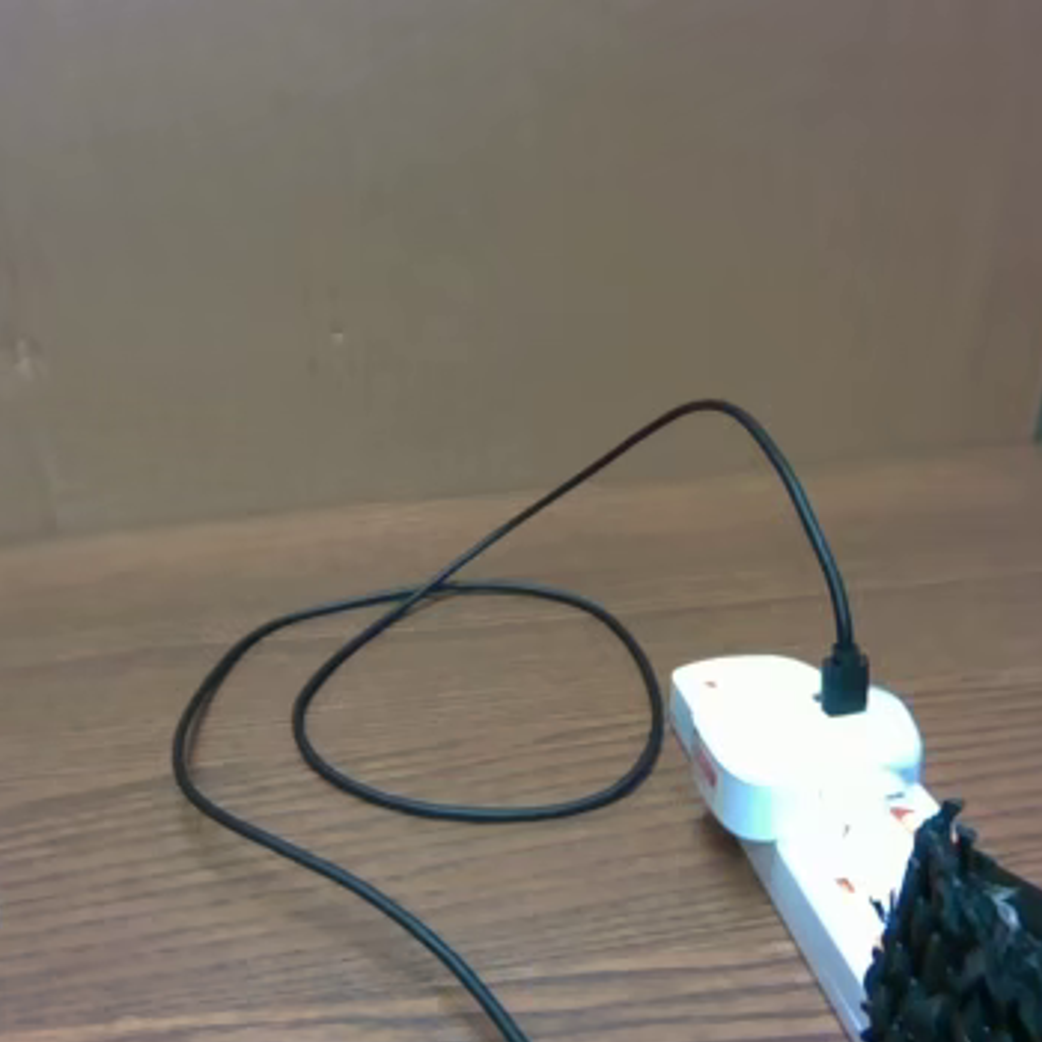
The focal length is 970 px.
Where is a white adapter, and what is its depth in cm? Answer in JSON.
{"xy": [805, 772], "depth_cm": 30.1}
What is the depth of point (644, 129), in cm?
56.3
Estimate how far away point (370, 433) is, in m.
0.622
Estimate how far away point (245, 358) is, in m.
0.596
